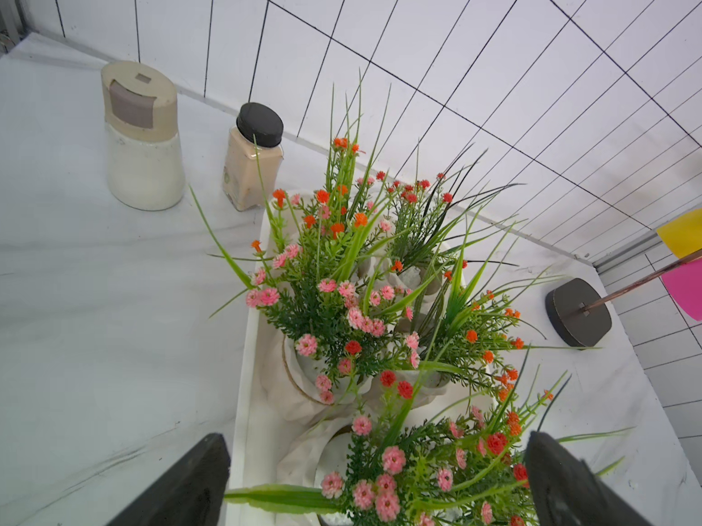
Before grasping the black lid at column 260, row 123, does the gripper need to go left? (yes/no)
Yes

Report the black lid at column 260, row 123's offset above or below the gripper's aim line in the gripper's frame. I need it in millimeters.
Up: 76 mm

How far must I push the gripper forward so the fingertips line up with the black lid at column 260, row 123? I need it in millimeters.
Approximately 255 mm

